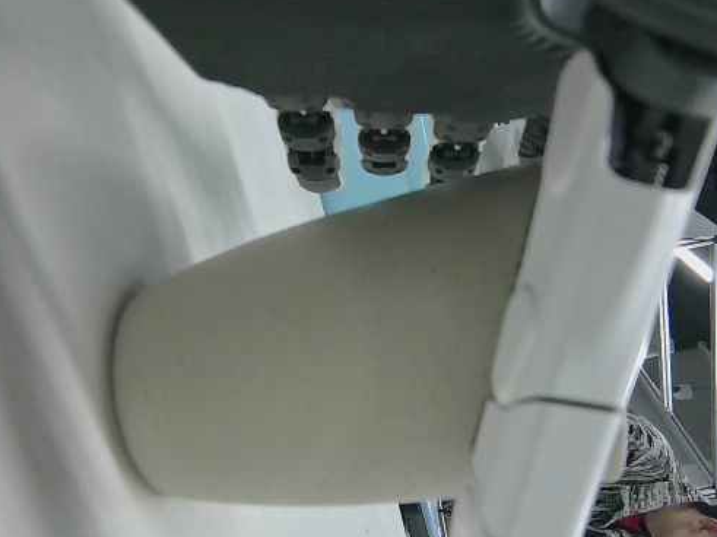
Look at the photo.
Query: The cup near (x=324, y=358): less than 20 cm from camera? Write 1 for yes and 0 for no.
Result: 1
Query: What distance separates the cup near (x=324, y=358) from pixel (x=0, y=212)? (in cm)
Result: 6.6 cm
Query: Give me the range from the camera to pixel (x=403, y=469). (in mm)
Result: 135 mm
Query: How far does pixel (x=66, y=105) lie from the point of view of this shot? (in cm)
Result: 15.9 cm
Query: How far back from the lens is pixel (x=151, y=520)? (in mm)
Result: 159 mm
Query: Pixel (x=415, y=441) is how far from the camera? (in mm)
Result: 132 mm
